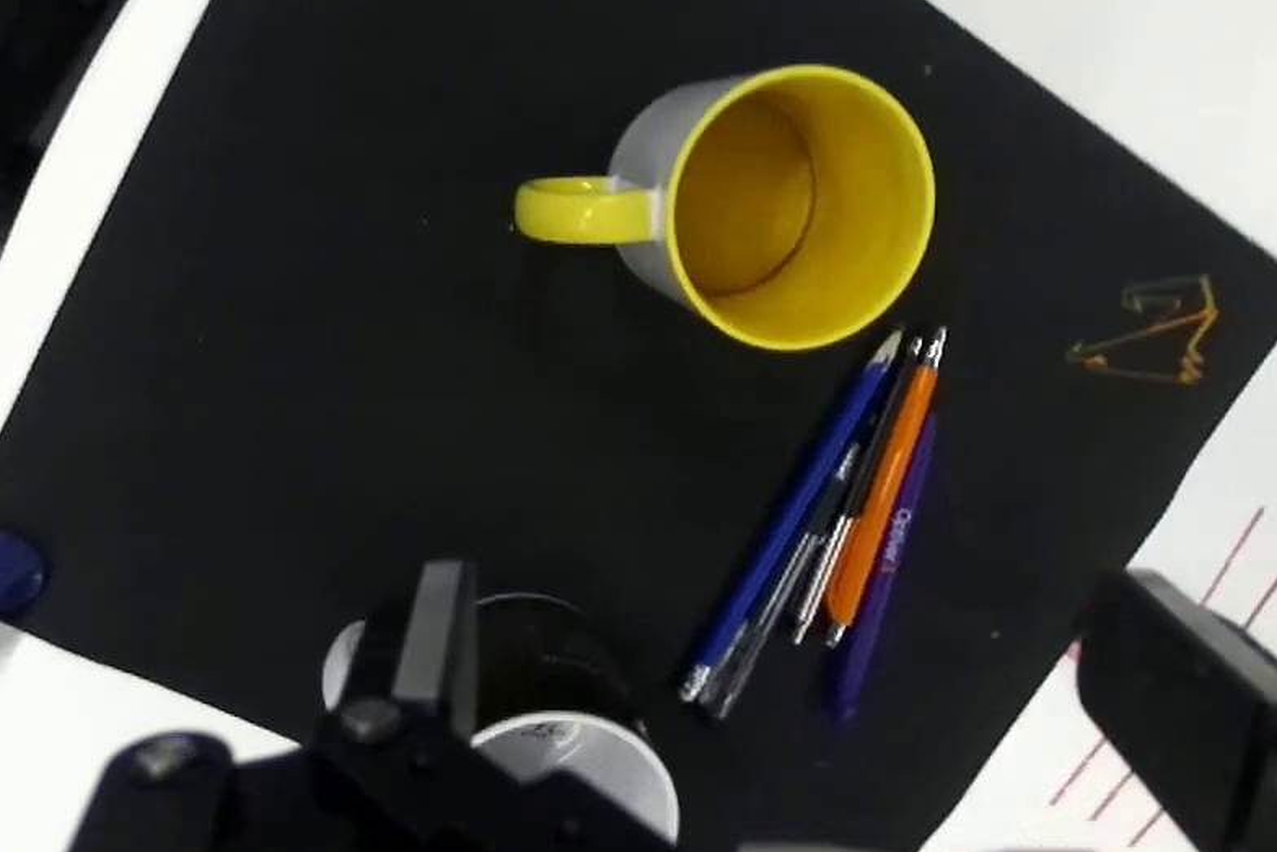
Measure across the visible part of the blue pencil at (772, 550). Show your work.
Actual span ~ 17.3 cm
Opposite edges: (687, 700), (898, 331)
Apparent span = sqrt((898 - 687)**2 + (700 - 331)**2) = 425 px
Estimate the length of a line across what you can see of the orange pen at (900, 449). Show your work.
Actual span ~ 13.6 cm
Opposite edges: (827, 638), (946, 331)
Apparent span = sqrt((946 - 827)**2 + (638 - 331)**2) = 329 px
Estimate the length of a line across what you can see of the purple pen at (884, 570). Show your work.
Actual span ~ 13.7 cm
Opposite edges: (837, 721), (933, 418)
Apparent span = sqrt((933 - 837)**2 + (721 - 418)**2) = 318 px
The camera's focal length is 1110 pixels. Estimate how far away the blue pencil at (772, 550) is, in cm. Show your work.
Distance from the camera = focal length * actual span / apparent span = 1110 * 17.3 / 425 = 45.2 cm
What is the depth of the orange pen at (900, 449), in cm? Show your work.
Distance from the camera = focal length * actual span / apparent span = 1110 * 13.6 / 329 = 45.9 cm
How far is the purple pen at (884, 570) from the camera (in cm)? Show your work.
Distance from the camera = focal length * actual span / apparent span = 1110 * 13.7 / 318 = 47.8 cm
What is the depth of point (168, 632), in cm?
43.6
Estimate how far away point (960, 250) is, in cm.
43.9
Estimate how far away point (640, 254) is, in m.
0.375
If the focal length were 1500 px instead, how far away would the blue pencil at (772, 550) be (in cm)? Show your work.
Distance from the camera = focal length * actual span / apparent span = 1500 * 17.3 / 425 = 61.1 cm
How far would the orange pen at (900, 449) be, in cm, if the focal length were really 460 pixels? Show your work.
Distance from the camera = focal length * actual span / apparent span = 460 * 13.6 / 329 = 19.0 cm
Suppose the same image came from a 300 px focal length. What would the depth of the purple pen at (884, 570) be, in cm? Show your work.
Distance from the camera = focal length * actual span / apparent span = 300 * 13.7 / 318 = 12.9 cm
